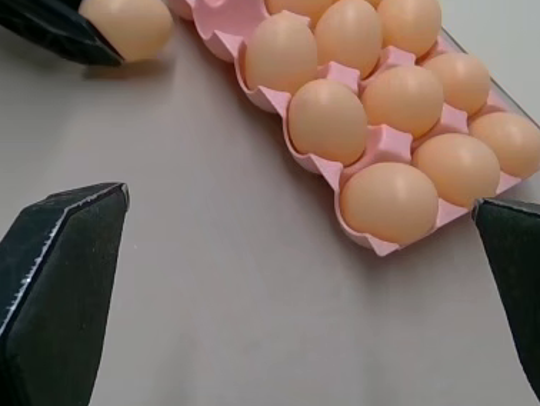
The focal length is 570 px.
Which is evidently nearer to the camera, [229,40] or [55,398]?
[55,398]

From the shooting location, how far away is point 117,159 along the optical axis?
0.280 meters

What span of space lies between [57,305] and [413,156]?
0.243 m

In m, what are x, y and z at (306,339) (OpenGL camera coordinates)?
(0.016, -0.058, -0.246)

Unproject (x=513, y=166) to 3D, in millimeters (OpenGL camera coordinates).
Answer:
(126, 19, -293)

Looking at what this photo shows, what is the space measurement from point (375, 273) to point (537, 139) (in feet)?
0.376

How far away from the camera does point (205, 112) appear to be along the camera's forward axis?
31.6cm

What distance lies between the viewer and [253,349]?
0.778 ft

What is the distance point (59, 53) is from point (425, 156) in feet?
0.637

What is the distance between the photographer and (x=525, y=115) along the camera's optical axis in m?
0.380

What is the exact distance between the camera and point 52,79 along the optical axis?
11.85 inches

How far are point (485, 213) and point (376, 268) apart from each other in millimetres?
180

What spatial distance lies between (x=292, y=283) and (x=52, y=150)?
5.22 inches

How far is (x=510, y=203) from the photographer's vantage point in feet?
0.309

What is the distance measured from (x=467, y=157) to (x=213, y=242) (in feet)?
0.423

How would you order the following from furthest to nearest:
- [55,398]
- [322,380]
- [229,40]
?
[229,40]
[322,380]
[55,398]

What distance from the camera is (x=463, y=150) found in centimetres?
27.6

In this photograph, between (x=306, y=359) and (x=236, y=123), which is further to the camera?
(x=236, y=123)

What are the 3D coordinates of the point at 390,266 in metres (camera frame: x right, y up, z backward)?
(0.059, -0.031, -0.282)

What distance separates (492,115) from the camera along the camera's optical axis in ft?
1.023

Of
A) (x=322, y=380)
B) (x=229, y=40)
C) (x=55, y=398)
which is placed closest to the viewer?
(x=55, y=398)

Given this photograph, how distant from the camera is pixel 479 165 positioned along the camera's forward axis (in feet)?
0.897
